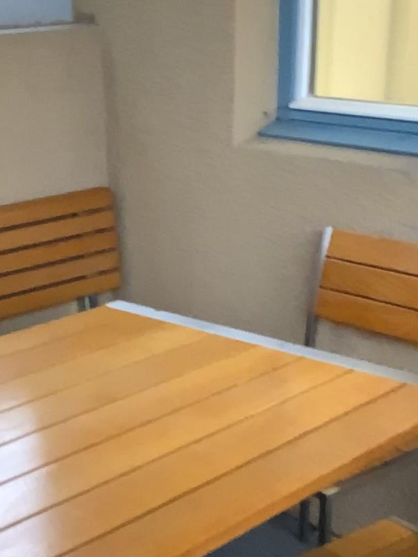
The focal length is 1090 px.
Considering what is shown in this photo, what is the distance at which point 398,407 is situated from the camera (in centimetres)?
186

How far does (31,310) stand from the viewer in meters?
3.20

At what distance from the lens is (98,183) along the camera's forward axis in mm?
3354

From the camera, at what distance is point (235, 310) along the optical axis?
305cm

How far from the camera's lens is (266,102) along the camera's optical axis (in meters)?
2.92

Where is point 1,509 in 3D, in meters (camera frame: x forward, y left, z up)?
(1.50, 0.29, -0.32)

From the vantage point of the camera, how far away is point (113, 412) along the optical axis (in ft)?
6.04

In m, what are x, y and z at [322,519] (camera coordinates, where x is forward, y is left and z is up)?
(2.33, -0.24, -0.52)

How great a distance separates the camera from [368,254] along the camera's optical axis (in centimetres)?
261

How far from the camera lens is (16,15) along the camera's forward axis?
319 cm

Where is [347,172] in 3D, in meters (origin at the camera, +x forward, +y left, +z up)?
(2.71, -0.33, 0.25)

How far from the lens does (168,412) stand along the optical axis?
184 centimetres
